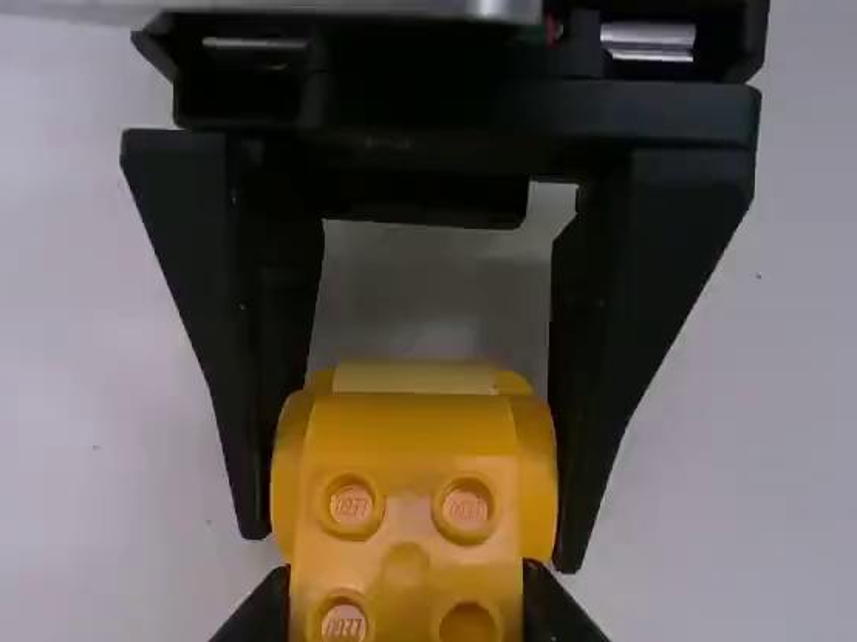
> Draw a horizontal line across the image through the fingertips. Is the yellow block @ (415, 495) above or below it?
above
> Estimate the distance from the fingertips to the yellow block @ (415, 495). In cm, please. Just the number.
2.0
